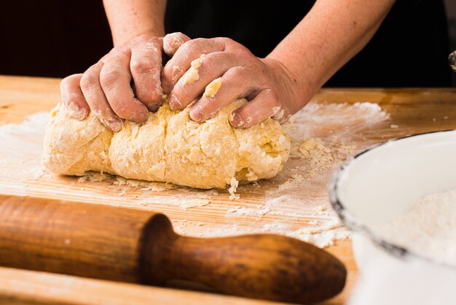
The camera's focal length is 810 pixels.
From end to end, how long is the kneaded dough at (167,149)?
roughly 23.5 centimetres
